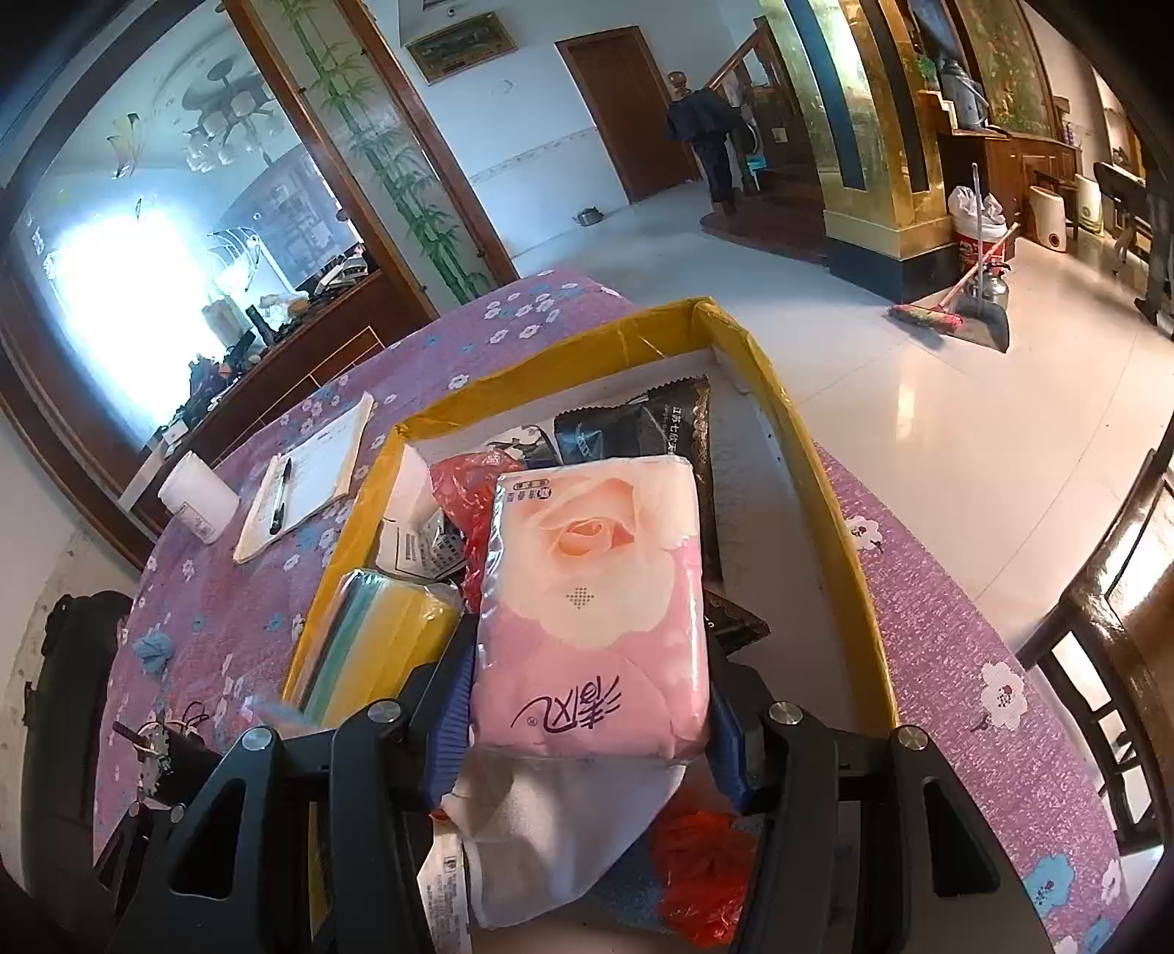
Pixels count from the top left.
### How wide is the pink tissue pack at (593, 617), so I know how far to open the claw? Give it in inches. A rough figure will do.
2

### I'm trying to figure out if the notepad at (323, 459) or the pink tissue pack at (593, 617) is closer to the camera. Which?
pink tissue pack

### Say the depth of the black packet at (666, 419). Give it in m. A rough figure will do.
0.17

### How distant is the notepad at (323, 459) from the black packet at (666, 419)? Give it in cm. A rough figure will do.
41

